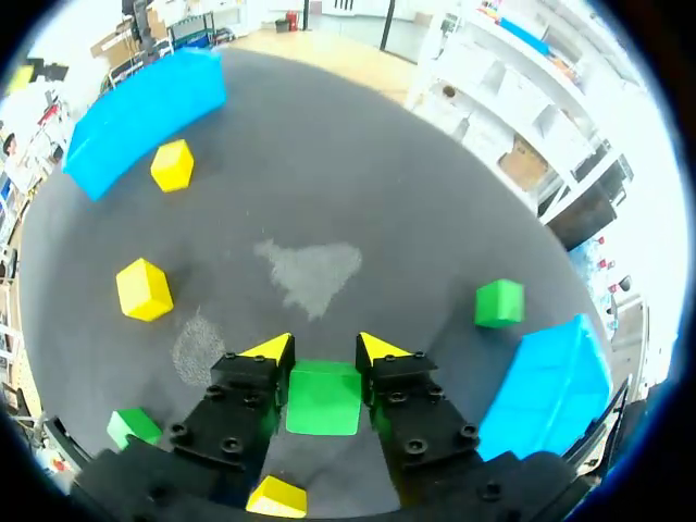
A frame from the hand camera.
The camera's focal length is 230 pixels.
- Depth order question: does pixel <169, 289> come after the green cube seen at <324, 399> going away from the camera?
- Yes
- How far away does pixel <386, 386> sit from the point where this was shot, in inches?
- 2.8 in
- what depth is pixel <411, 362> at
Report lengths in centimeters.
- 7.9 cm
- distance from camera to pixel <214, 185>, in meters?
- 0.178 m
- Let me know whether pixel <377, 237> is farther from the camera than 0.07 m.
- Yes
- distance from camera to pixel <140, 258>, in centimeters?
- 14.6 cm
